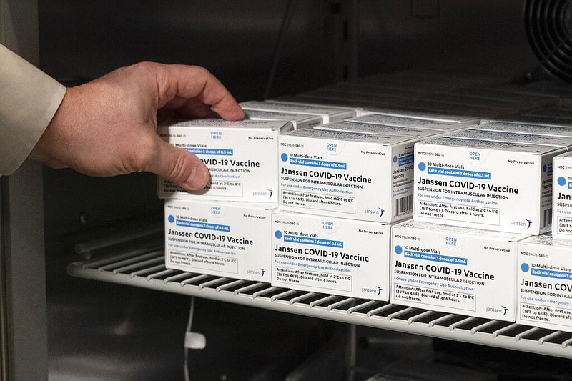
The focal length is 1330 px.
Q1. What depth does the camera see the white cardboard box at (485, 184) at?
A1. 95.2 cm.

